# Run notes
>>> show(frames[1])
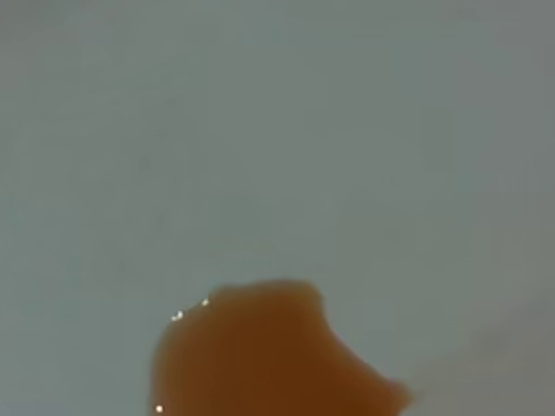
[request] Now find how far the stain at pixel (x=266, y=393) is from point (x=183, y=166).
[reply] approx. 4.5 centimetres
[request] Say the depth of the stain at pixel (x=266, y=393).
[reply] approx. 21.8 centimetres
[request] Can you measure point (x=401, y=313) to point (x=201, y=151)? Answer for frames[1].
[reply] approx. 4.8 centimetres
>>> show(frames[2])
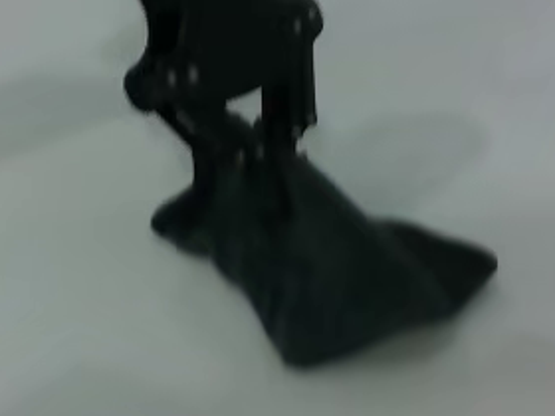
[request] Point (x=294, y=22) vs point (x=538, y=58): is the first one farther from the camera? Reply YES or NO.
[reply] NO
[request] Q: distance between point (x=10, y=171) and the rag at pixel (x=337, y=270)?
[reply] approx. 17.4 centimetres
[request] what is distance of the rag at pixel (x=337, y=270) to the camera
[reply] approx. 44.7 centimetres
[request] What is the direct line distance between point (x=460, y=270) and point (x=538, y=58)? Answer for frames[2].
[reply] approx. 19.8 centimetres
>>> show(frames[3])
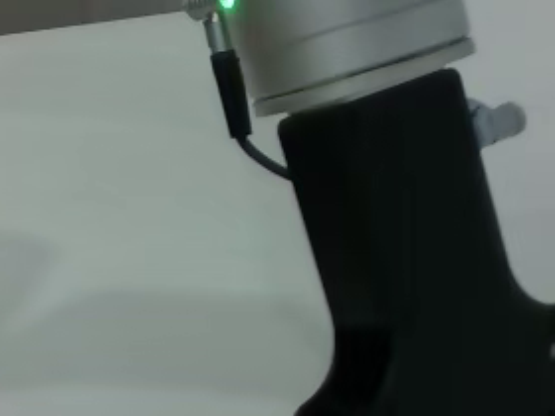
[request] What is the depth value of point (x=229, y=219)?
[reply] approx. 56.1 centimetres
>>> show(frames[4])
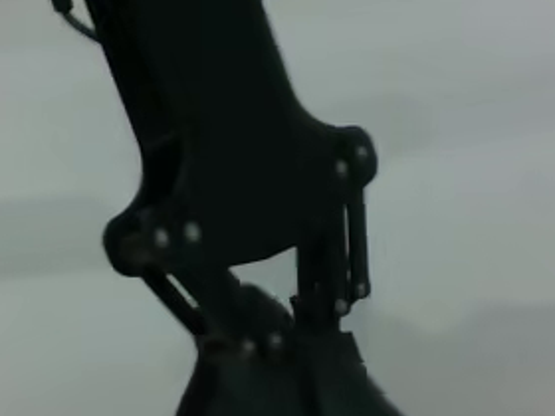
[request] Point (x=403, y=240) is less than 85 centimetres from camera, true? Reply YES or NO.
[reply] YES
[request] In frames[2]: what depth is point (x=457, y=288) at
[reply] approx. 46.8 centimetres
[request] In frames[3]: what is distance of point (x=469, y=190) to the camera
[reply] approx. 29.2 centimetres
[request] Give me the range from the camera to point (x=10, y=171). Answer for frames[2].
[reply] approx. 53.9 centimetres
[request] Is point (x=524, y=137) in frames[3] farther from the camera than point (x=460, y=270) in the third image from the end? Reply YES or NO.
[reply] YES
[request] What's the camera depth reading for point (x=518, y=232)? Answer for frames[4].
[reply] approx. 52.7 centimetres
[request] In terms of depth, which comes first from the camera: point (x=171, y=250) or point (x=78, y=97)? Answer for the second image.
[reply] point (x=171, y=250)
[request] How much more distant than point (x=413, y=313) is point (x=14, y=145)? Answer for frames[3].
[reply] approx. 33.3 centimetres
